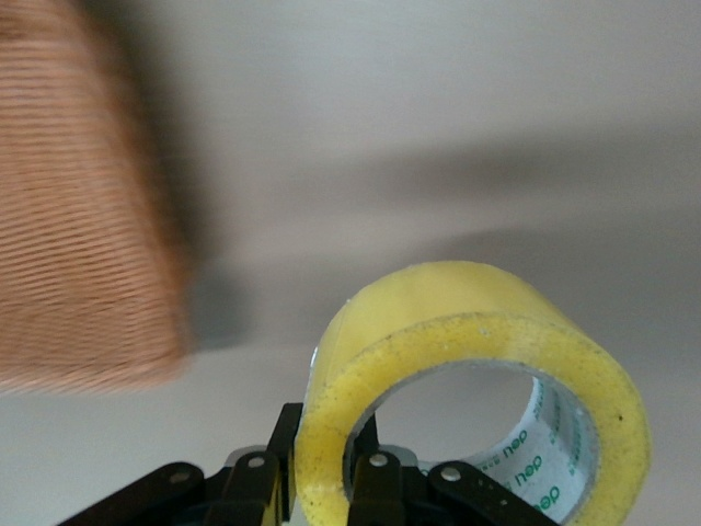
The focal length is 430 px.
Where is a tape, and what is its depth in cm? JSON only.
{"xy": [573, 459], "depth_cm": 13.8}
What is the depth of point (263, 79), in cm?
22.7
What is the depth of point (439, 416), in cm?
30.3
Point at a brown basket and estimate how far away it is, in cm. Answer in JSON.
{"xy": [91, 258], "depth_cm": 29.1}
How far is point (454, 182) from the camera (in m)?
0.234
